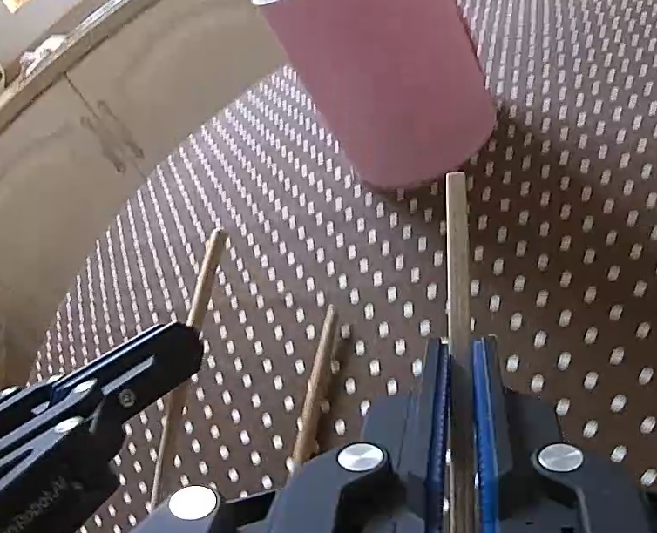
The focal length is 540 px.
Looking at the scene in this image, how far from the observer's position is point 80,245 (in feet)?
3.572

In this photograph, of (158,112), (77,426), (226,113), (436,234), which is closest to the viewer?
(77,426)

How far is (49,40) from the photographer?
3.935 ft

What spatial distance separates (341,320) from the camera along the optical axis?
0.224 meters

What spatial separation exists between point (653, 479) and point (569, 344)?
0.055 metres

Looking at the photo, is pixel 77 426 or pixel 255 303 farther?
pixel 255 303

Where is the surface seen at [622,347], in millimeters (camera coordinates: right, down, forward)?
(92, 28, 152)

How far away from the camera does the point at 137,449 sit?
0.239 metres

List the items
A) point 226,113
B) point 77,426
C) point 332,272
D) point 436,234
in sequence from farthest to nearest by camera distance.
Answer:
point 226,113
point 332,272
point 436,234
point 77,426

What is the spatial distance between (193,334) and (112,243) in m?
0.239

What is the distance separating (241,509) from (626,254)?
0.513 feet

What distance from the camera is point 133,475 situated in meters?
0.229

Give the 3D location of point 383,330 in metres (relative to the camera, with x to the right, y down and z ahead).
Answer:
(0.021, 0.025, 0.210)

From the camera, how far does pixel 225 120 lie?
0.426m

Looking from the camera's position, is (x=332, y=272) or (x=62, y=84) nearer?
(x=332, y=272)

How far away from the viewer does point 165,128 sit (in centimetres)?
101.0

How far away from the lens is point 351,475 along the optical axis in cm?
7.7

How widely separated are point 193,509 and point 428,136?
198 mm

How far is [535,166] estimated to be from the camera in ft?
0.727

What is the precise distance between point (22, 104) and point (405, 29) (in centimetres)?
95.6

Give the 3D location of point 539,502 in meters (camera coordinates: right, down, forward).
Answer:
(0.029, 0.036, 0.070)

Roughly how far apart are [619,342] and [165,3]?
3.159 ft

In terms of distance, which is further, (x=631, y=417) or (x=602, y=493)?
(x=631, y=417)
